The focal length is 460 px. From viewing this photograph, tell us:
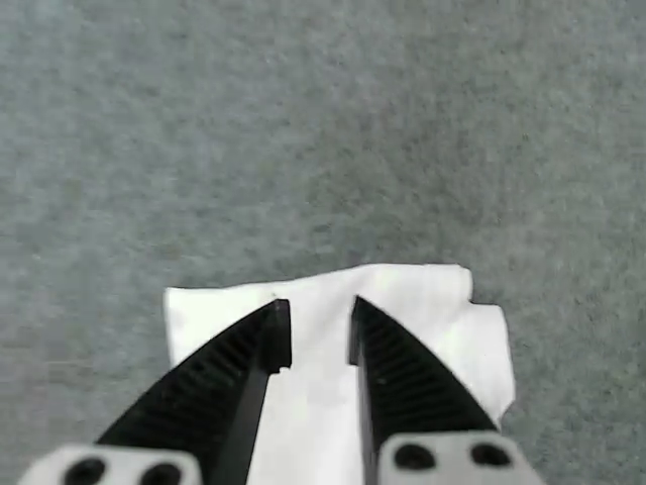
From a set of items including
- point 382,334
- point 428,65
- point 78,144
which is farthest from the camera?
point 428,65

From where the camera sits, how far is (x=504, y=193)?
290mm

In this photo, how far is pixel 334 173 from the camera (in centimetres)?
26.8

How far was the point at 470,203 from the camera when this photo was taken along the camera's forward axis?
11.21 inches

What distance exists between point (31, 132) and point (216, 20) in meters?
0.11

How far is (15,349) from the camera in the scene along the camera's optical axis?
23.1 centimetres

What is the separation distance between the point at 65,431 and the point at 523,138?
0.31 metres

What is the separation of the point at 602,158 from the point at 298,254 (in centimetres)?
21.5

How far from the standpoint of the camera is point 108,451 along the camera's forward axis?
0.246 feet

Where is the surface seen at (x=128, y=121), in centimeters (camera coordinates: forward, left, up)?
(24.5, 9.7, 6.2)

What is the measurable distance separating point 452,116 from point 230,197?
0.479ft

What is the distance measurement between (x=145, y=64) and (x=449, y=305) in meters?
0.22

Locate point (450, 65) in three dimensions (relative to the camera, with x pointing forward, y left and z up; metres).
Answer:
(0.287, -0.087, 0.108)

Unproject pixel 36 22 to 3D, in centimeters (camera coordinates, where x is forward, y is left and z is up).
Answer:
(23.8, 14.2, 11.2)

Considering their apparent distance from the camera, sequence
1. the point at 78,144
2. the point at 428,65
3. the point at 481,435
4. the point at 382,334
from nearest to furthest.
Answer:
the point at 481,435 < the point at 382,334 < the point at 78,144 < the point at 428,65

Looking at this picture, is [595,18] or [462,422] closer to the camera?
[462,422]

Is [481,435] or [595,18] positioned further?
[595,18]

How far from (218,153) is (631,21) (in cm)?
30.1

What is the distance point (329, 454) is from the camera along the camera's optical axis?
257mm

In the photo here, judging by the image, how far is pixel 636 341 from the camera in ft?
0.99

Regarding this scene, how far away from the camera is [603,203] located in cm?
30.3

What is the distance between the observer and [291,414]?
0.25m
